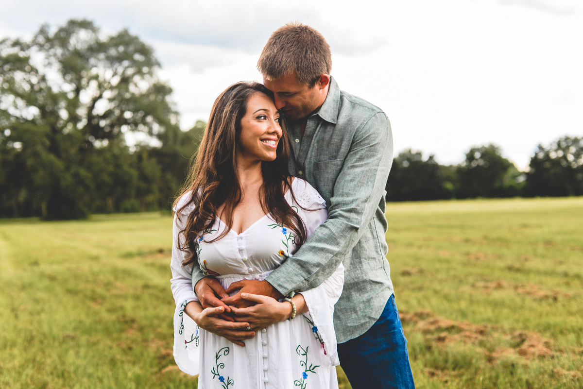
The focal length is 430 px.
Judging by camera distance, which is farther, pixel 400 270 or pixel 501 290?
pixel 400 270

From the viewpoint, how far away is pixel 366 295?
2.15 metres

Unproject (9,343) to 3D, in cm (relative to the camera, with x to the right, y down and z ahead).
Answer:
(-327, 172, 498)

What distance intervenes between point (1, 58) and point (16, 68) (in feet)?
3.72

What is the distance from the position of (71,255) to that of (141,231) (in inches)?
297

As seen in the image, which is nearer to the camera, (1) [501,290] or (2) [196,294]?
(2) [196,294]

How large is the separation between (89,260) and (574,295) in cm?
1043

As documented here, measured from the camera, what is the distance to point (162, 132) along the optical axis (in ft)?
114

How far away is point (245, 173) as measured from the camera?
2246mm

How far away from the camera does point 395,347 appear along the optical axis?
84.3 inches

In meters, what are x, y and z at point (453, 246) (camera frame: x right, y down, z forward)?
(4.23, 1.37, 11.26)

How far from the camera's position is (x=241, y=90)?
2188 mm

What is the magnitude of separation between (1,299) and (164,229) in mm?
13177

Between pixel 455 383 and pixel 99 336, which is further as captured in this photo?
pixel 99 336

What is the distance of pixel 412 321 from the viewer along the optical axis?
5.31 metres

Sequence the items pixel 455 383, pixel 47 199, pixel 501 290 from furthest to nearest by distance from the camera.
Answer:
1. pixel 47 199
2. pixel 501 290
3. pixel 455 383

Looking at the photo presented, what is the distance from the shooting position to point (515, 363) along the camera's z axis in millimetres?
3881

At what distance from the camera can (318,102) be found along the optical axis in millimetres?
2229

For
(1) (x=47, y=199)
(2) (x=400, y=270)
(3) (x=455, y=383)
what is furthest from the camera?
(1) (x=47, y=199)

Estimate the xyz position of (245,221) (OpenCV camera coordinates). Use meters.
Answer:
(-0.22, 0.13, 2.05)

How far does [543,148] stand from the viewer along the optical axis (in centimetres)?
7656

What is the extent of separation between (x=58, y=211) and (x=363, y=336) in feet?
114

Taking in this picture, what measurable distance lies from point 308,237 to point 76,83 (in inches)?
1384
